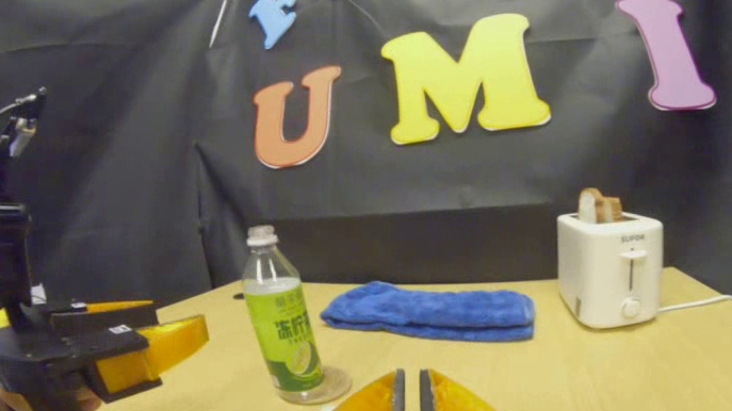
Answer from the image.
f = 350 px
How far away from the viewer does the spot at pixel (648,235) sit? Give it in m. The spot at pixel (648,235) sits about 0.314 m away.
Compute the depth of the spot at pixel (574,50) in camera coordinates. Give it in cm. Roughly 53.5 cm.
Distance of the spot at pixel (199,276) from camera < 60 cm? no
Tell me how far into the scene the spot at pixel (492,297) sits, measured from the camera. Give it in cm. 50.2 cm or so.
